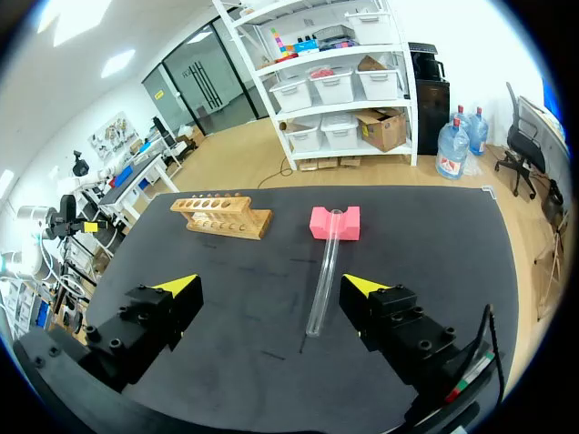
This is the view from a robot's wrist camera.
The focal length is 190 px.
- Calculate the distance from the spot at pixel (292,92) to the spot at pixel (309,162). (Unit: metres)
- 0.71 meters
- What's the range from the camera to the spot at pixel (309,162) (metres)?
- 1.77 meters
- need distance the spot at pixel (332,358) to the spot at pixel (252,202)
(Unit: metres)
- 0.38 meters
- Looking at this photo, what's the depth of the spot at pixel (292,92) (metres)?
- 1.21 meters
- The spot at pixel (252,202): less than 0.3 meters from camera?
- nope
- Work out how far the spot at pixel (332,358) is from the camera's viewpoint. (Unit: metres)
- 0.20 meters
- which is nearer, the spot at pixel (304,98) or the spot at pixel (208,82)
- the spot at pixel (304,98)
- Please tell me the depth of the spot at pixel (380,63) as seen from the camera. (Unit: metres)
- 1.06 meters
